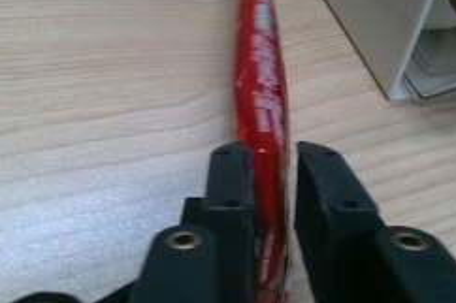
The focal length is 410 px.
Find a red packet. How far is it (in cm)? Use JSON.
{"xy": [260, 93], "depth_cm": 11.4}
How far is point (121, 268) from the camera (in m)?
0.109
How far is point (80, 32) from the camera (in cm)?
15.2
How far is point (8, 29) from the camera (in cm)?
14.7
